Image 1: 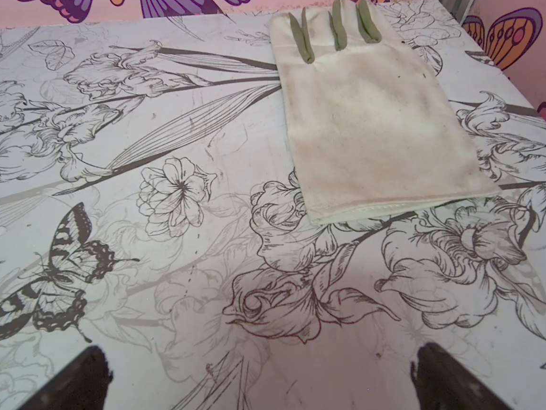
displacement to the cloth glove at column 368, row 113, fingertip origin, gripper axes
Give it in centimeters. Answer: 8.5 right, then 1.9 up, then 19.2 forward
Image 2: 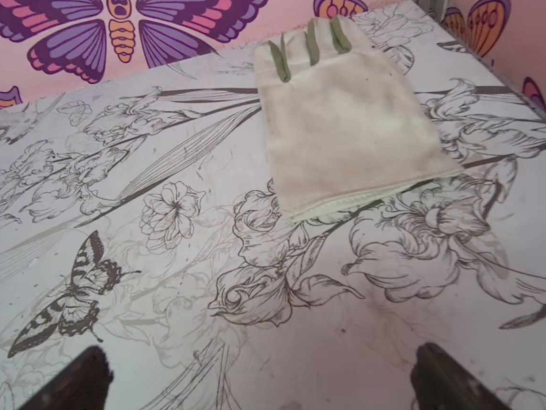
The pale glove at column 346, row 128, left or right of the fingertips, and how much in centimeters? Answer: 7.0 right
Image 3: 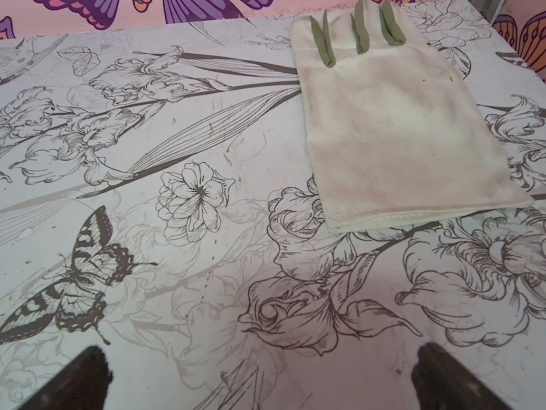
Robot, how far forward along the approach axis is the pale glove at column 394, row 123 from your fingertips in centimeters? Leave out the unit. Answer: 17.8
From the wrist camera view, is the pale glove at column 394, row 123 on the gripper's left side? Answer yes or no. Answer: no
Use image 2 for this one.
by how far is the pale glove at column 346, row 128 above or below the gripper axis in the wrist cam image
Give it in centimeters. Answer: 0.5 up
